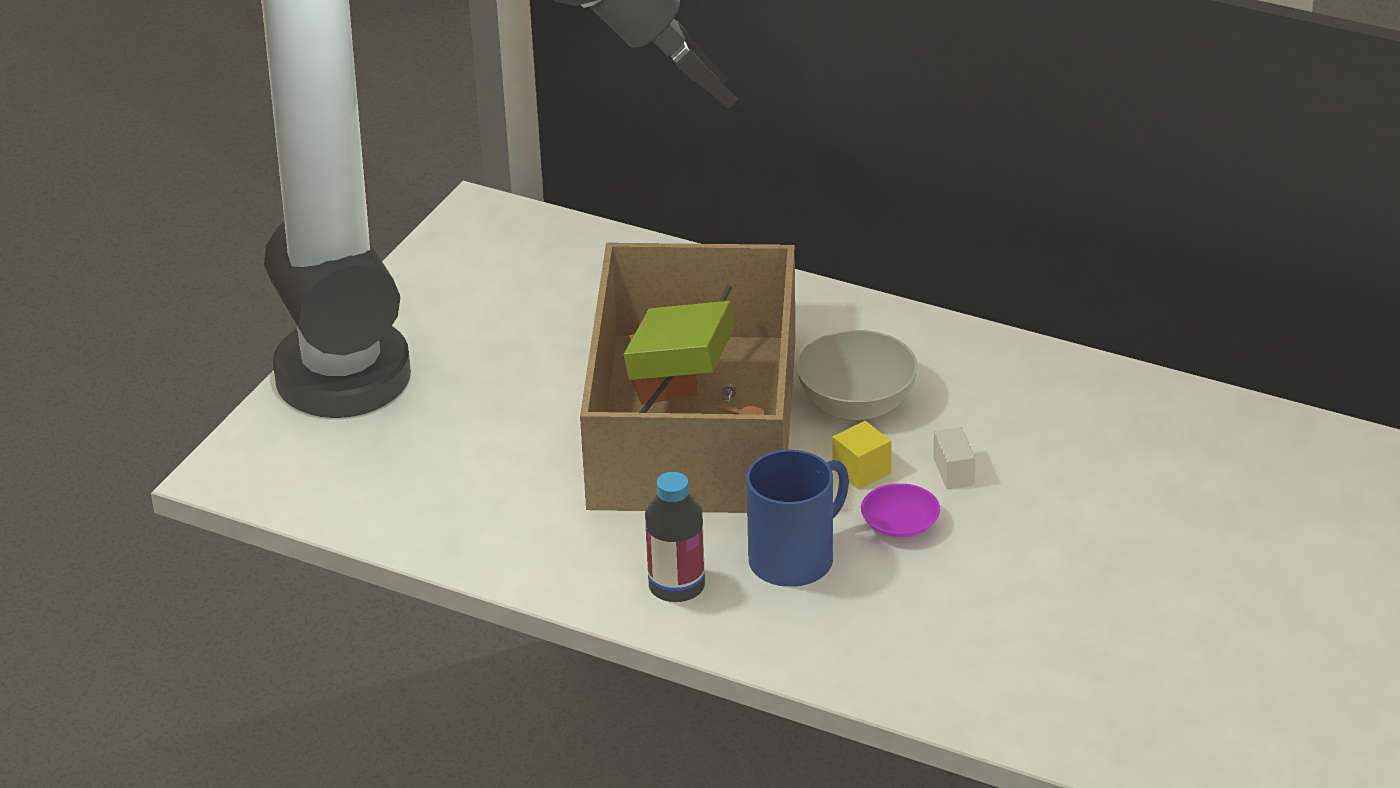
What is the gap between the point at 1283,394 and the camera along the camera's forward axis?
354.4cm

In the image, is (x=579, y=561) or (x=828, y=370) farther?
(x=828, y=370)

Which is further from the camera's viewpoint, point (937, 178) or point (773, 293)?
point (937, 178)

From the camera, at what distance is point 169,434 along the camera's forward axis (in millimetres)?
4732

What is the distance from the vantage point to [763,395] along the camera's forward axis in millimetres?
3321

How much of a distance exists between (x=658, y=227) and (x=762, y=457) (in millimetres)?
815

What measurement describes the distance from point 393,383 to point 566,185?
621 mm

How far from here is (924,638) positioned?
3017 mm

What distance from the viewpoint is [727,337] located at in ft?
10.672

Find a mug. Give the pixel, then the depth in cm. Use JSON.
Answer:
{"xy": [792, 516], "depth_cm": 302.7}

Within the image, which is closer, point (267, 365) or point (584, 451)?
point (584, 451)

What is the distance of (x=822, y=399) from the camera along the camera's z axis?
324.9 centimetres

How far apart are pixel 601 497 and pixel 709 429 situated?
0.467 feet

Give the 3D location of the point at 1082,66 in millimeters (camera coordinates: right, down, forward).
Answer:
(414, -355, 3419)

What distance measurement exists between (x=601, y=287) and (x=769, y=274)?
0.622 feet

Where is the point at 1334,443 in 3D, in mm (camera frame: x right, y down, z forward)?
(650, 51, 3235)

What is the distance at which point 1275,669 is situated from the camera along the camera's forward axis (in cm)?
296.8

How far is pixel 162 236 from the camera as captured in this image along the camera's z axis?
515.0 cm
